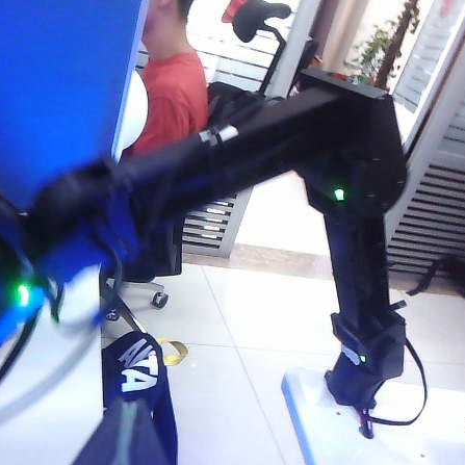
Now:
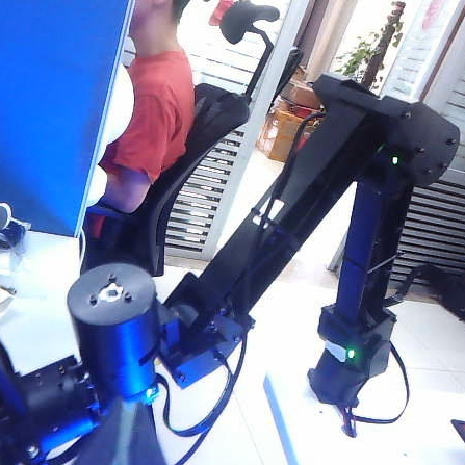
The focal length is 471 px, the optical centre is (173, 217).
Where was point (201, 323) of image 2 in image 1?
moved
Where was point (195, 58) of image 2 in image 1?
[207, 56]
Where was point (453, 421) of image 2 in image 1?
out of view
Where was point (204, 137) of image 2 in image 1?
hidden
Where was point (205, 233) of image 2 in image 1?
[222, 230]
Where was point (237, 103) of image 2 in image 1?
[251, 101]
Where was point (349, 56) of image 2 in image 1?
[365, 45]
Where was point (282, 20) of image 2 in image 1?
[295, 14]
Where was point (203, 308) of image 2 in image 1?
moved
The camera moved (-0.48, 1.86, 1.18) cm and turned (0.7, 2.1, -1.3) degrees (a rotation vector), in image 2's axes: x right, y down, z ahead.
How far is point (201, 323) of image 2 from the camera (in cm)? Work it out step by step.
Match in image 1: it moved, so can't triangulate
Depth ≈ 39.6 cm
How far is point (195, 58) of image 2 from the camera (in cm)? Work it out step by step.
Match in image 1: (207, 56)
Lens distortion: small
Without the rotation = (207, 56) rotated by (-0.7, -2.1, 1.3) degrees = (193, 63)
Shift in y = 63 − 58 = 5 px, too small to triangulate
Depth ≈ 201.5 cm
